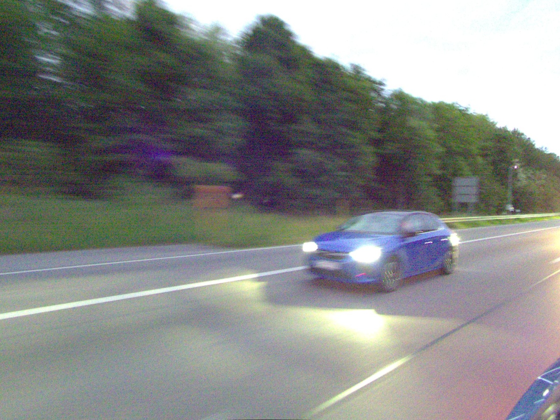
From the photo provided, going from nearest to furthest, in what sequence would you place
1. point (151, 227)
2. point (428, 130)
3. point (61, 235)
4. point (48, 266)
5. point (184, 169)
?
1. point (48, 266)
2. point (61, 235)
3. point (151, 227)
4. point (184, 169)
5. point (428, 130)

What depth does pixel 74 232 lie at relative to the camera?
11.7 m

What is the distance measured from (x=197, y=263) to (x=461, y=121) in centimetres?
4768

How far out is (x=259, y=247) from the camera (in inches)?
492

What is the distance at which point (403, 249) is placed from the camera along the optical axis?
21.1 ft

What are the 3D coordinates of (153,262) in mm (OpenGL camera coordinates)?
(-3333, -1331, -9038)

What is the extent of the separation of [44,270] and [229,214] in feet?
33.6

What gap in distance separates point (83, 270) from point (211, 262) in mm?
3010

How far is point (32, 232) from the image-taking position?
1157 centimetres

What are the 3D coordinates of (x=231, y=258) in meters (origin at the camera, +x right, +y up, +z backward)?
(-1.42, -1.33, -9.99)

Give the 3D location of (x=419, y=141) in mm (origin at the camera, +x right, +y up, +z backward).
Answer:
(14308, 6750, -36166)

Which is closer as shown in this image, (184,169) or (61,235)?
(61,235)

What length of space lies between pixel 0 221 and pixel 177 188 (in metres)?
12.4

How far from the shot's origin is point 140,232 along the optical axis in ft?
43.1

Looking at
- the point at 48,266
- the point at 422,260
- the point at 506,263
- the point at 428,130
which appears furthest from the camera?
the point at 428,130

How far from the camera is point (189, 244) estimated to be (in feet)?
43.4

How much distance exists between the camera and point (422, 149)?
35776 mm

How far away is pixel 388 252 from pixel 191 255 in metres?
6.22

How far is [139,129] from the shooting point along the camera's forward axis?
74.1 feet

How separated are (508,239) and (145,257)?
15.6m

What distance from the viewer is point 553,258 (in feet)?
34.1

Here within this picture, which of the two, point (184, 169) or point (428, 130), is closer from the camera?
point (184, 169)
